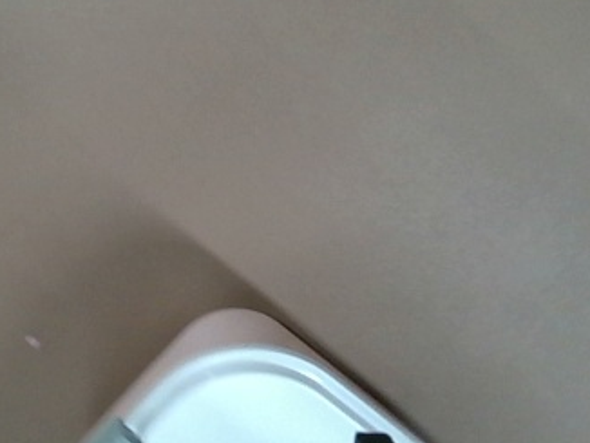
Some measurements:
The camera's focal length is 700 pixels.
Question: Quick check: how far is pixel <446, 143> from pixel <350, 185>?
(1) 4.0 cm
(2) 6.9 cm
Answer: 2

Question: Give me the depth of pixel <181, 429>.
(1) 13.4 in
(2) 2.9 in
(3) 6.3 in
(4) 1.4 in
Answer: 1

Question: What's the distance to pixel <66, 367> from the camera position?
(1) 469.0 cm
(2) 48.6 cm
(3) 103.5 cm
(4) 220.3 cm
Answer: 2

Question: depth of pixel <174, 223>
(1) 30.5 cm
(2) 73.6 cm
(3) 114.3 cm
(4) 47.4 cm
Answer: 4

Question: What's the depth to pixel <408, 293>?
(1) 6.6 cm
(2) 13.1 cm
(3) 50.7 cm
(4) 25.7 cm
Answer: 3

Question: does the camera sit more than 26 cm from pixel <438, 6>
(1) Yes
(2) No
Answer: 1

